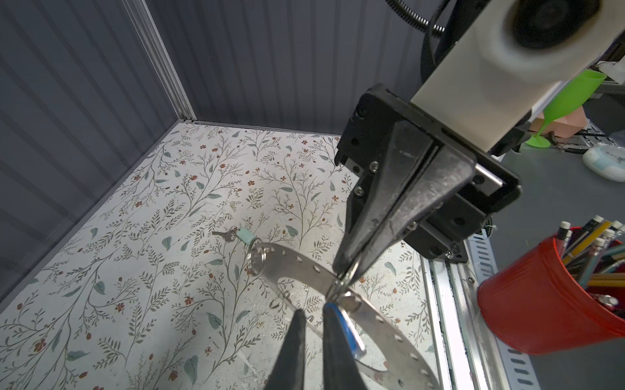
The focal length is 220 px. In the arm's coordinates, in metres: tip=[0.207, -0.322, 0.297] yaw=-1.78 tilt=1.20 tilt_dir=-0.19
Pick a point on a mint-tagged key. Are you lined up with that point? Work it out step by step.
Mint-tagged key: at (244, 235)
Where the gripper would land if it went straight down: (321, 381)
Error right in the picture ≈ -0.149 m
Error up in the picture ≈ 0.220 m
Picture right, in the arm's axes = (cos(yaw), sin(yaw)) = (cos(-1.78), sin(-1.78)) = (-0.208, -0.978)
Picture up, in the arm's axes = (-sin(yaw), cos(yaw)) = (0.978, -0.208)
Move = error right × picture right + error up × picture up = -0.149 × (-0.208, -0.978) + 0.220 × (0.978, -0.208) = (0.246, 0.100) m
New position = tip + move = (0.207, -0.322) + (0.246, 0.100) = (0.453, -0.222) m
Length of the move = √(0.246² + 0.100²) = 0.266 m
Lined up (within 0.02 m)? 0.266 ≥ 0.02, so no
